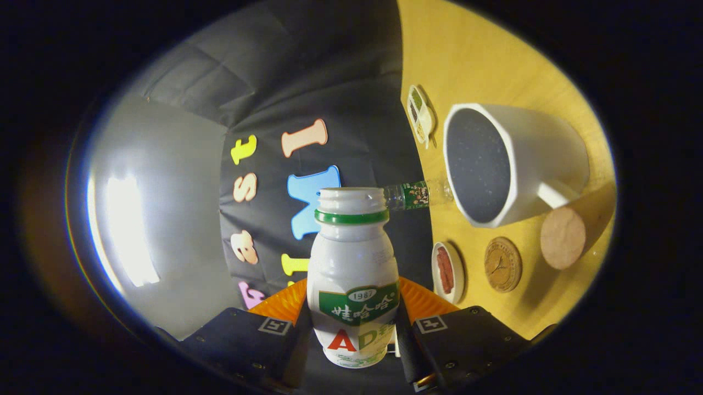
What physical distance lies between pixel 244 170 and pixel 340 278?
3.809 ft

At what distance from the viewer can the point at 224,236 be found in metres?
0.963

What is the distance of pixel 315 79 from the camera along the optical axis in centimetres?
76.4

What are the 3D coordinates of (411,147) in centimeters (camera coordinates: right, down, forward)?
(23.9, -28.6, 72.2)

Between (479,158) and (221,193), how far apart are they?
1383mm

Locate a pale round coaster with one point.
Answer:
(562, 236)

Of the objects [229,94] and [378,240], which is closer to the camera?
[378,240]

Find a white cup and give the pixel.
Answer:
[528,159]

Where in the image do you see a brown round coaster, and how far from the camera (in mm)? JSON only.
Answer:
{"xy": [502, 264], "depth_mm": 161}

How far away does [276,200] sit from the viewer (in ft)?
2.845

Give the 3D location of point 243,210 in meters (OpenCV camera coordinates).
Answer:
(-0.675, 0.044, 0.926)

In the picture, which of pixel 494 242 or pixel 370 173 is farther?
pixel 370 173

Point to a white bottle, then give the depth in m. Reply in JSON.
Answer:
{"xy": [352, 274], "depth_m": 0.084}

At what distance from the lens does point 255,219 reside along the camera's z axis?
893 mm

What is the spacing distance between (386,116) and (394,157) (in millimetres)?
259

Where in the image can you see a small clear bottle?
(414, 196)

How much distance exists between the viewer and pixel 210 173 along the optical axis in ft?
3.508

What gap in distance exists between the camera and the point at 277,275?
82.5 centimetres

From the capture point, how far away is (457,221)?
13.22 inches

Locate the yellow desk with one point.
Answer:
(484, 49)

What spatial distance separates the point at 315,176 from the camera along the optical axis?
824 millimetres

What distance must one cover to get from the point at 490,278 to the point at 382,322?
207 millimetres

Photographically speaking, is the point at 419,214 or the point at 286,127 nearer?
the point at 419,214
